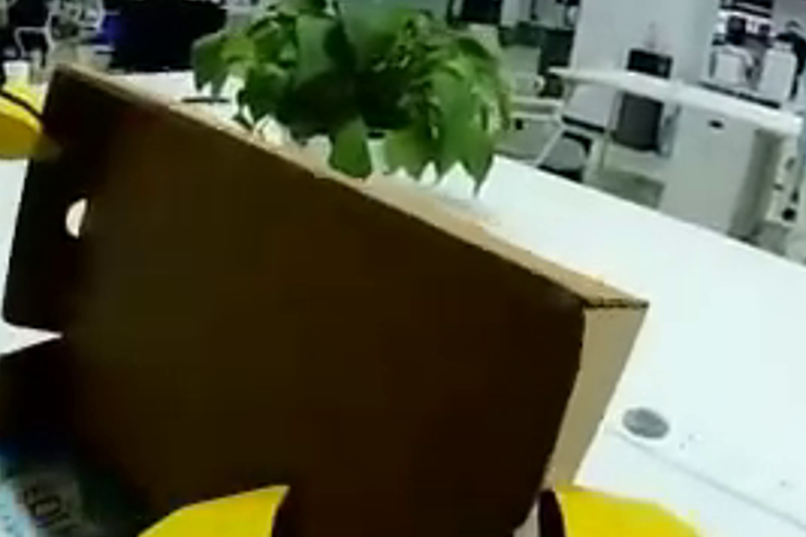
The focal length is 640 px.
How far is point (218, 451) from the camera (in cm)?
22.6
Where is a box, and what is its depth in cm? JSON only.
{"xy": [273, 318], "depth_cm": 20.4}
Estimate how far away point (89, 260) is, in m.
0.298
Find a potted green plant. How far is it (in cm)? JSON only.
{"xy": [327, 73], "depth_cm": 63.3}
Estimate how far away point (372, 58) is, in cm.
63.5
